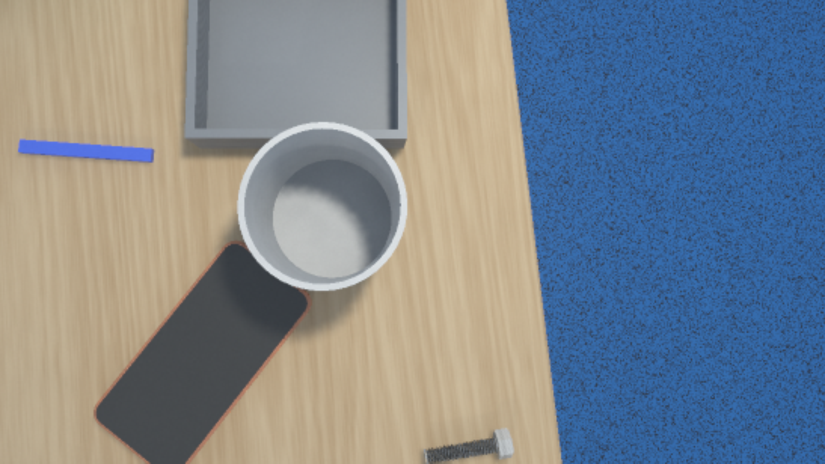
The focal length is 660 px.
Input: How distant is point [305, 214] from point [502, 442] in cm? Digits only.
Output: 18.6
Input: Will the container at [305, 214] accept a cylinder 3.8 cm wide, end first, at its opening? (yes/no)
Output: Yes.
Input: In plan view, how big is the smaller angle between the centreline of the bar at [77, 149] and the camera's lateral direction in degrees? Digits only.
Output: 4
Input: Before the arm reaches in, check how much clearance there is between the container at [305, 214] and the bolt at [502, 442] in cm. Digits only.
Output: 11.3
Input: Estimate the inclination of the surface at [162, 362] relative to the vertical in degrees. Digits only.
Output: 90
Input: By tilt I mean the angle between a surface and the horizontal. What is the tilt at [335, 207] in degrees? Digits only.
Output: 0
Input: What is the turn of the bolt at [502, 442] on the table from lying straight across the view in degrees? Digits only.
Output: 9
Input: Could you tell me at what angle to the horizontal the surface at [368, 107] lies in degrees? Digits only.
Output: 0
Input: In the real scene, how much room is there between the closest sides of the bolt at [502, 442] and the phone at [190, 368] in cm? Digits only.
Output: 10.9
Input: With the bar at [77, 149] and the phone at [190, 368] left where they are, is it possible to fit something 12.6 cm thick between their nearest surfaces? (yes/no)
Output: No.
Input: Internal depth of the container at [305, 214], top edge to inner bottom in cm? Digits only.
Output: 10.0
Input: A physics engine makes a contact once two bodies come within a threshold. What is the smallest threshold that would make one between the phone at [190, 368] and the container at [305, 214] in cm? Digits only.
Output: 0.6
